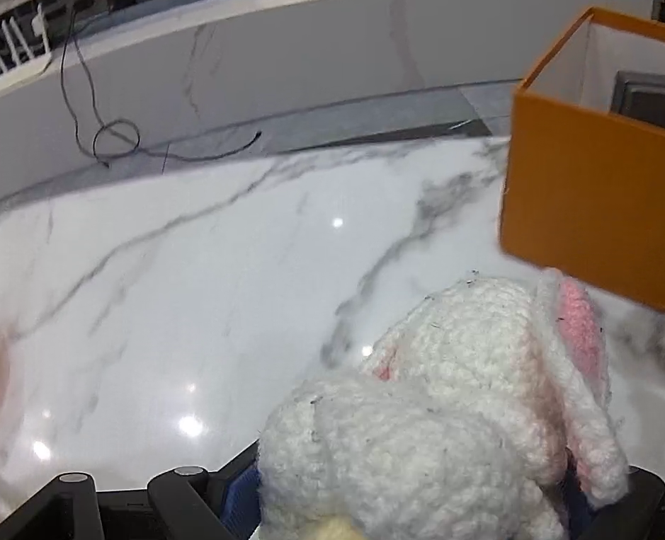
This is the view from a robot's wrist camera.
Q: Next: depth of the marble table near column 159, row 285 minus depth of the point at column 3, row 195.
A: -38.7 in
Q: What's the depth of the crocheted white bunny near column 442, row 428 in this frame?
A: 3.1 in
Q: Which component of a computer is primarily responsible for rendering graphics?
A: The graphics processing unit (GPU)
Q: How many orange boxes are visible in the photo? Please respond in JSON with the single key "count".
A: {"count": 1}
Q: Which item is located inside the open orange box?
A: A dark, black object
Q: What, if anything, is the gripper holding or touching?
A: The gripper is holding a white crocheted toy with a pink-lined ear.
